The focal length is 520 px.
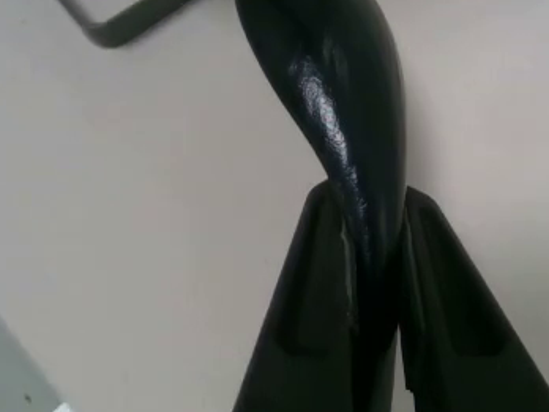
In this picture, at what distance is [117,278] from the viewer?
0.170m

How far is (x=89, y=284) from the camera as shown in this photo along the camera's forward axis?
169mm

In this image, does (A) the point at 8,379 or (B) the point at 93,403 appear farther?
(A) the point at 8,379

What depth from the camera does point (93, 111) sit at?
0.183 m

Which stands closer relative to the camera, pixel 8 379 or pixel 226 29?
pixel 226 29

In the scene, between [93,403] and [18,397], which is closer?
[93,403]

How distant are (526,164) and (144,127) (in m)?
0.138

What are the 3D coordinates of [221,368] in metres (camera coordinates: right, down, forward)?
(-0.016, 0.051, 0.163)

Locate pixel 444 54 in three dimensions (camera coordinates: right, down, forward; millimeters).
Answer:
(65, -59, 193)

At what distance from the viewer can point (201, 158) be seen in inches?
7.06

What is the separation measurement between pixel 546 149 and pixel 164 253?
144 mm

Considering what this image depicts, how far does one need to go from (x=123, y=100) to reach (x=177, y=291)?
0.069 metres

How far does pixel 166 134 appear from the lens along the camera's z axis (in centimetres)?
18.1

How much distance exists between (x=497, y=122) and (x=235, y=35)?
103mm

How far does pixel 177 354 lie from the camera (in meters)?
0.164

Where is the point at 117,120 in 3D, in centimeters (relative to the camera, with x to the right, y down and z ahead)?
(-5.3, -2.9, 18.3)

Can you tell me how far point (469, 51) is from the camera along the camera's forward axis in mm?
194

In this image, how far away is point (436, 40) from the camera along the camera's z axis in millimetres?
195

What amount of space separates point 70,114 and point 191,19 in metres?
0.054

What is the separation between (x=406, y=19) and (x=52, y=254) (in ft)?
0.497

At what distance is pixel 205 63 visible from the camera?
18.9 centimetres
